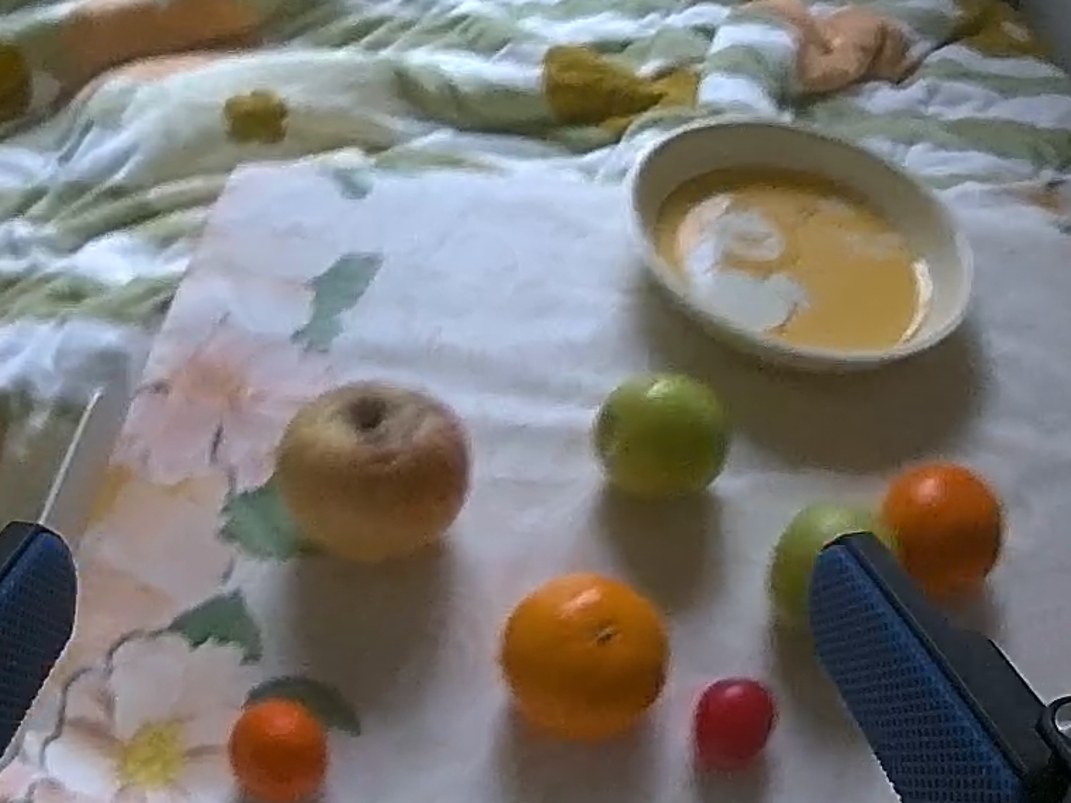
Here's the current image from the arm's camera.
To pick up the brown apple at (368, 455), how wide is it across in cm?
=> approximately 6.9 centimeters
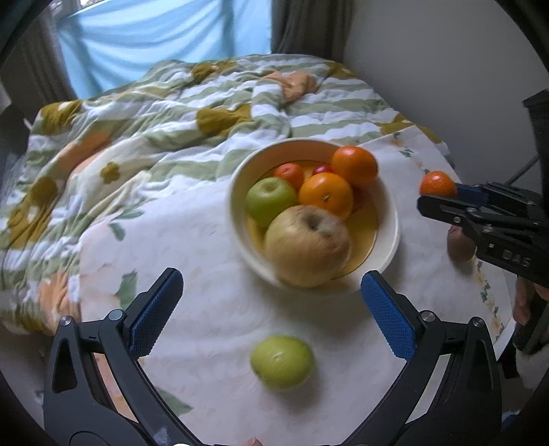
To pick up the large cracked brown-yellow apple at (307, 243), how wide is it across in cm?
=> approximately 6.7 centimeters
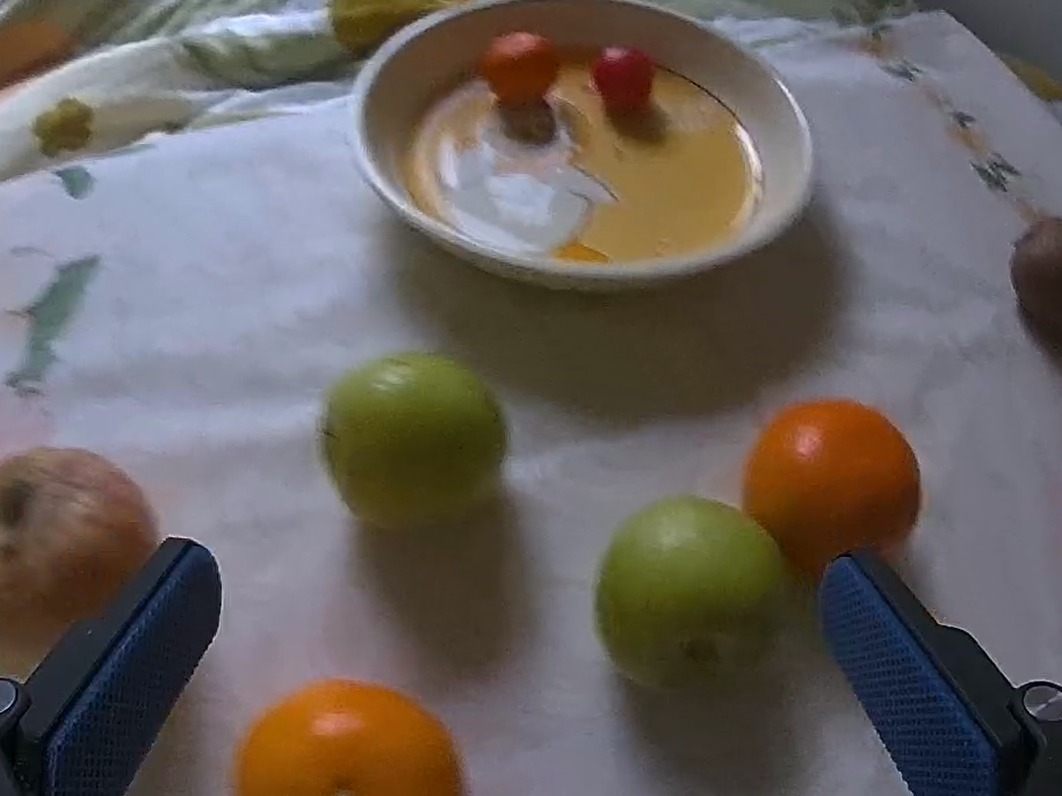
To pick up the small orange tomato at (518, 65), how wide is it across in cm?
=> approximately 3.7 centimeters
